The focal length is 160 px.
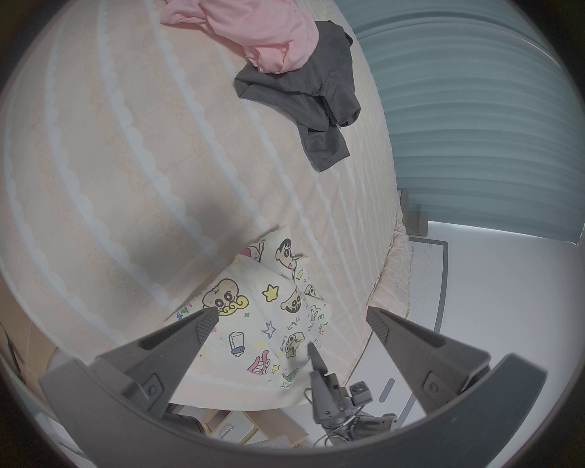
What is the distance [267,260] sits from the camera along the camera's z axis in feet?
0.62

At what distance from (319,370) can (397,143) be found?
1.55 meters

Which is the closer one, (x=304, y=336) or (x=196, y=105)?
(x=196, y=105)

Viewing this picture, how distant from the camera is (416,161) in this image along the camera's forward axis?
106.3cm

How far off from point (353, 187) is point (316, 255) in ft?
0.80

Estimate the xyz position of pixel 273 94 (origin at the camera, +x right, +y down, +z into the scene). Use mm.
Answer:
(-28, -211, 189)

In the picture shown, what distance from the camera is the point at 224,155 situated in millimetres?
174

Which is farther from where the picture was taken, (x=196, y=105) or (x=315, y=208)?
(x=315, y=208)

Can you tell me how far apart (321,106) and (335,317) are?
21.75 inches

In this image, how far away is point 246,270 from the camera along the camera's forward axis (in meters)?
0.17

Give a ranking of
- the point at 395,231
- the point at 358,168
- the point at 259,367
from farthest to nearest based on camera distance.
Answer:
the point at 395,231
the point at 358,168
the point at 259,367

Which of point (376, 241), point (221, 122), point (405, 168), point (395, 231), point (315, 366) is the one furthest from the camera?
point (405, 168)

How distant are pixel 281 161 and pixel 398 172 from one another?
150.0 cm

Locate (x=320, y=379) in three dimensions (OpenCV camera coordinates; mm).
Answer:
(52, 266, 223)

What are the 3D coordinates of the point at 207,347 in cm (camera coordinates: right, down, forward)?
(-9.3, 12.3, 13.7)

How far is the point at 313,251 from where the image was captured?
0.32m

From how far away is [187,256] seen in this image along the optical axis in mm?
156

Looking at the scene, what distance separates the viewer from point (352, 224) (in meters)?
0.45

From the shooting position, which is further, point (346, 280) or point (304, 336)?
point (346, 280)

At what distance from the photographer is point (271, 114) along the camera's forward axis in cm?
21.2

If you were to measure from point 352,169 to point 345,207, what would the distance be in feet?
0.39

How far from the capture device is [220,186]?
6.94 inches

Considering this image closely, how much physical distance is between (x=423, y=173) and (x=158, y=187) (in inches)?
66.88
